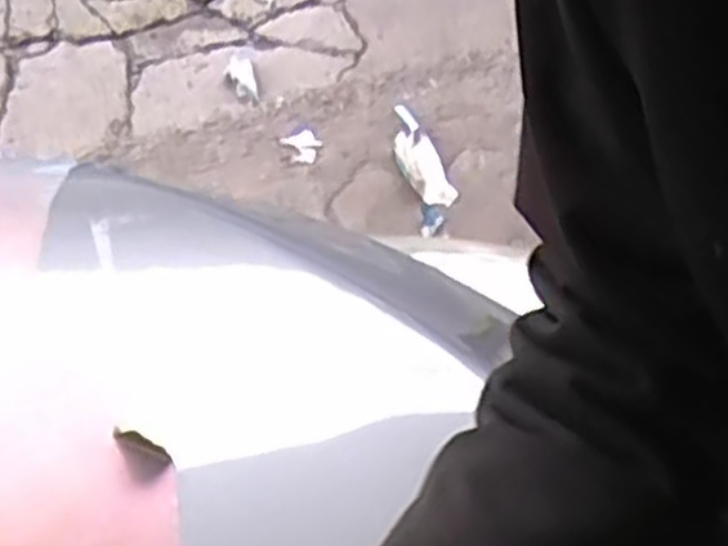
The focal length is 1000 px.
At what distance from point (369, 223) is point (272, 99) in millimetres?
349

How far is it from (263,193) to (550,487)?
1.43 metres

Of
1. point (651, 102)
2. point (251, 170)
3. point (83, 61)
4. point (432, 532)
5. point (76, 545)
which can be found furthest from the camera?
point (83, 61)

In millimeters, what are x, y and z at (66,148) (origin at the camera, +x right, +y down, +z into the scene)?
(-539, -226, 1862)

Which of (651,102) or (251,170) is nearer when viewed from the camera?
(651,102)

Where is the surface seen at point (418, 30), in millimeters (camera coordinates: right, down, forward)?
(109, -486, 2009)

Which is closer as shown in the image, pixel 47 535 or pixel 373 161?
pixel 47 535

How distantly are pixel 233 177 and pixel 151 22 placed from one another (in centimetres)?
49.9

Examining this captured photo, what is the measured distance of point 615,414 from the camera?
1.177ft

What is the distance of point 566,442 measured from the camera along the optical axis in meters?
0.36

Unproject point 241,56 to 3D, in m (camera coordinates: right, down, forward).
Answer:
(-0.239, -0.426, 1.992)

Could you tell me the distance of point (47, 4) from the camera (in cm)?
204.9

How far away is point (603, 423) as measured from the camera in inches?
14.06

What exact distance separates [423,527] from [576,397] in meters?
0.07

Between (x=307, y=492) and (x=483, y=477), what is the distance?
0.385ft

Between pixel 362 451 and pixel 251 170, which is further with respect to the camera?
pixel 251 170

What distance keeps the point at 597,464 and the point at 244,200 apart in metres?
1.39

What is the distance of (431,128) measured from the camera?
1796 mm

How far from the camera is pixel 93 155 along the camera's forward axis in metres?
1.79

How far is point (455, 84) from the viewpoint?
6.123 feet

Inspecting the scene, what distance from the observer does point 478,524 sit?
0.34 metres

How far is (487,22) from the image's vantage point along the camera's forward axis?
78.75 inches

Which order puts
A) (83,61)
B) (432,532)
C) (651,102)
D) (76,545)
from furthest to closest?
1. (83,61)
2. (76,545)
3. (432,532)
4. (651,102)
